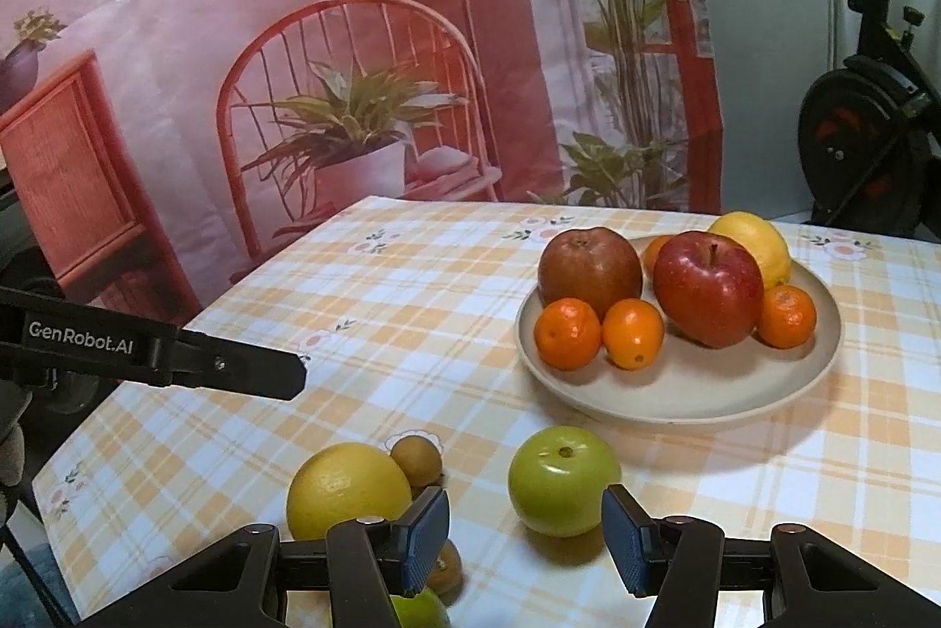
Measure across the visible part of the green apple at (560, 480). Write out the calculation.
Actual span ≈ 4.6 cm
Endpoints: (537, 532), (584, 430)
Span in the image = √((584 - 537)² + (532 - 430)²) = 112 px
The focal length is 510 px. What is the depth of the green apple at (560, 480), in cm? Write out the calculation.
Depth = focal length · actual span / span in the image = 510 · 4.6 / 112 = 20.9 cm
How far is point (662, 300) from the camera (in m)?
0.275
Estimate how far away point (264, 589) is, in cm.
6.7
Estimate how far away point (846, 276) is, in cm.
32.7
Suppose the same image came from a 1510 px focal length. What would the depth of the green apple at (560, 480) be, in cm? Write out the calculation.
Depth = focal length · actual span / span in the image = 1510 · 4.6 / 112 = 62.0 cm
